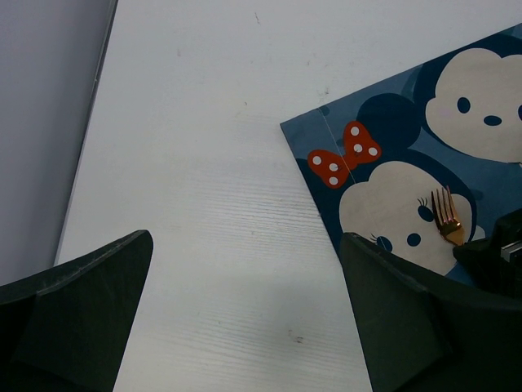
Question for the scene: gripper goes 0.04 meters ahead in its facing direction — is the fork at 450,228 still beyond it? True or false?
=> true
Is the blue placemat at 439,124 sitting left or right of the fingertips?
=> right
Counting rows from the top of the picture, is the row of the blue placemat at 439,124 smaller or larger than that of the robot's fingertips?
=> smaller
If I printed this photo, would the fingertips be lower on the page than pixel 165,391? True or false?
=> false
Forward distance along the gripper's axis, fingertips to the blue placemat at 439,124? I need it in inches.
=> 8.0
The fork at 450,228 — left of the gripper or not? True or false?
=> false
